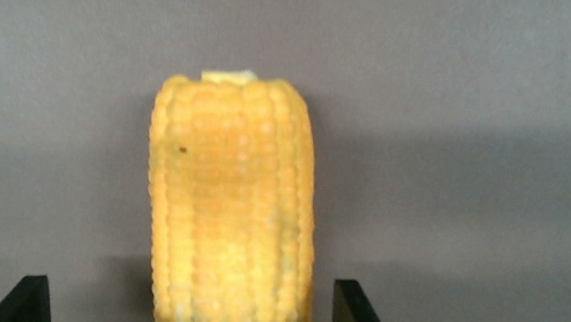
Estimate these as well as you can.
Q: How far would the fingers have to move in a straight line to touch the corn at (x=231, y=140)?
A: 65 mm.
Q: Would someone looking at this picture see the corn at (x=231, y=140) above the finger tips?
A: Yes.
